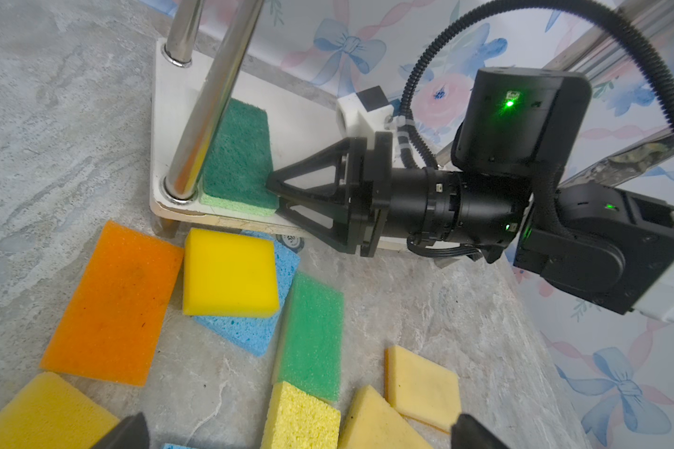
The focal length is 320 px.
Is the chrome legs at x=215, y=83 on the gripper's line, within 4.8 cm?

No.

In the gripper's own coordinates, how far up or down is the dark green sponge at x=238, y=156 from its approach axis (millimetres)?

Up 29 mm.

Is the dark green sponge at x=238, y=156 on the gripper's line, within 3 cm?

No.

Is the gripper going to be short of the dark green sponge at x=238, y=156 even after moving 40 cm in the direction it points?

No.

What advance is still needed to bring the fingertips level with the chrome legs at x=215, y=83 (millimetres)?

140 mm.

